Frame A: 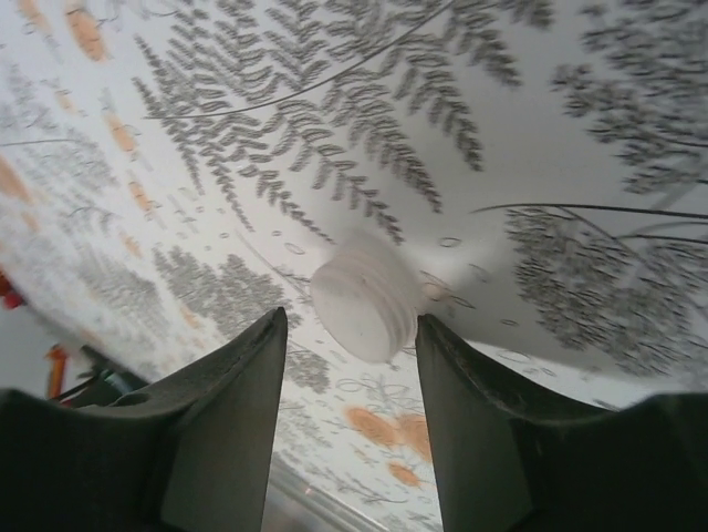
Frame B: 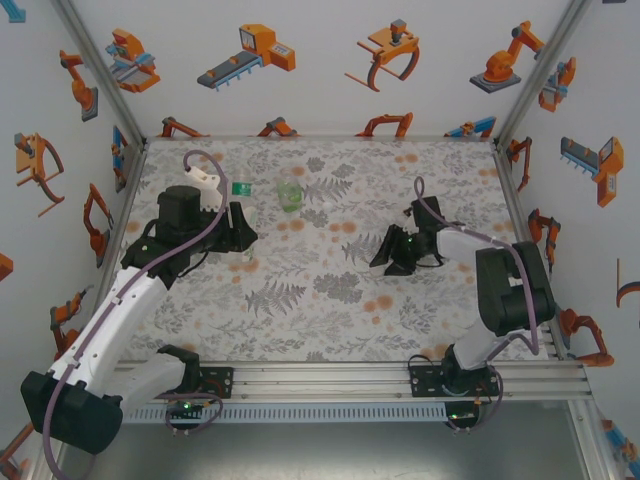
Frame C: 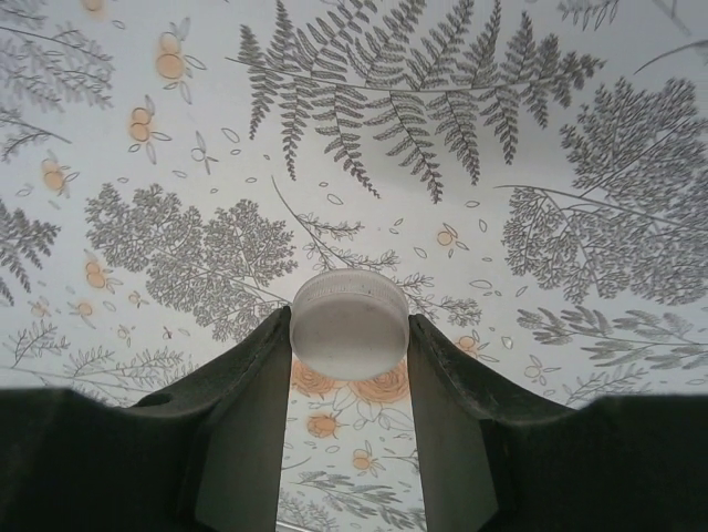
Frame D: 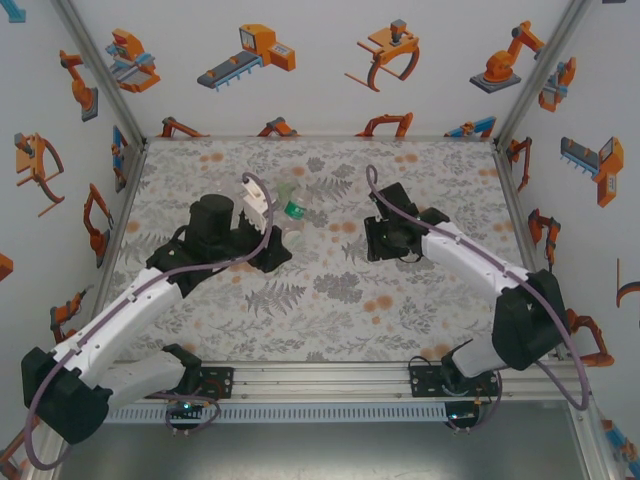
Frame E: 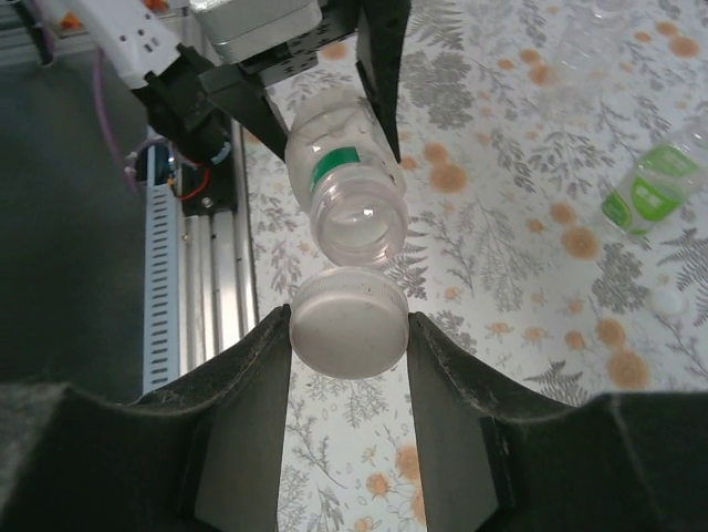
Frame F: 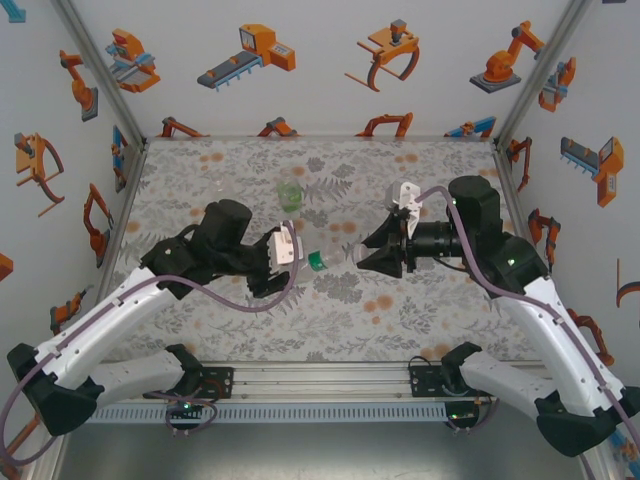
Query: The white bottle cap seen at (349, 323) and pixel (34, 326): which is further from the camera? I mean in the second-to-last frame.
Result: pixel (34, 326)
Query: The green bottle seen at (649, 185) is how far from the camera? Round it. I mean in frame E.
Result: 42cm
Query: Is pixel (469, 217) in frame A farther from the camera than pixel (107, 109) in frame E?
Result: no
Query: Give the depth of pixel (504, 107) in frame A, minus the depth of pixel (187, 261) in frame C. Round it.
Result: -15cm
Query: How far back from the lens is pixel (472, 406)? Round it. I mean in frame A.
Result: 8cm
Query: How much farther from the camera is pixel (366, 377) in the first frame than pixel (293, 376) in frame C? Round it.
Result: 11cm
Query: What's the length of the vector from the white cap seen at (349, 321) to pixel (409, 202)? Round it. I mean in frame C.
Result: 10cm
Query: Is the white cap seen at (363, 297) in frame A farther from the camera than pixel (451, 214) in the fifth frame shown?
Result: no
